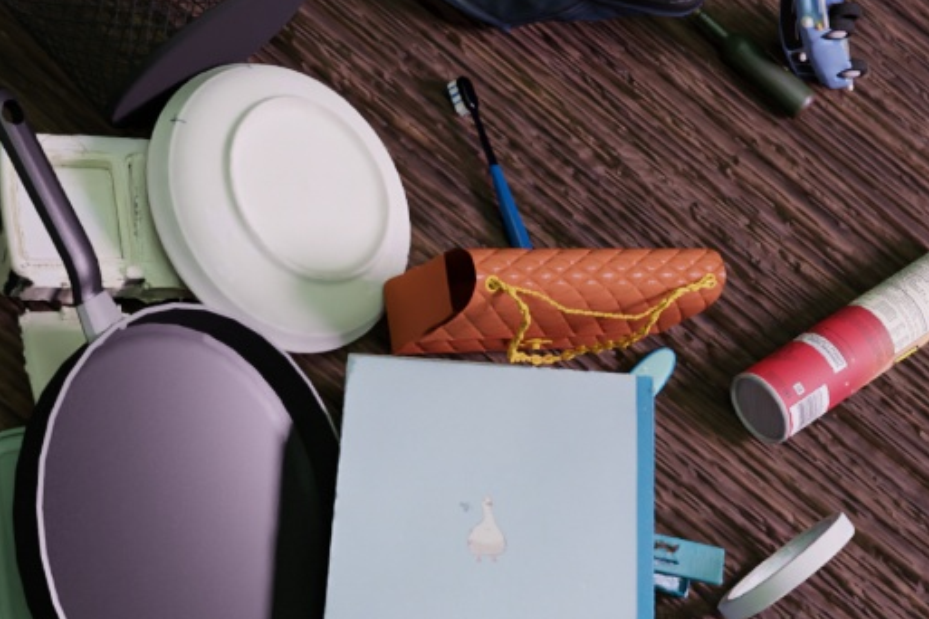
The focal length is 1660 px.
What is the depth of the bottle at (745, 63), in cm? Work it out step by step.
Edges: (690, 17), (807, 106)
Physical span ≈ 10.5 cm
Apparent span = √((807 - 690)² + (106 - 17)²) = 147 px
Distance = focal length · physical span / apparent span = 1660 · 10.5 / 147 = 118.6 cm
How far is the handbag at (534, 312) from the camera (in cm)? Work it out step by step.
Edges: (383, 299), (717, 299)
Physical span ≈ 19.6 cm
Apparent span = 717 - 383 = 334 px
Distance = focal length · physical span / apparent span = 1660 · 19.6 / 334 = 97.4 cm
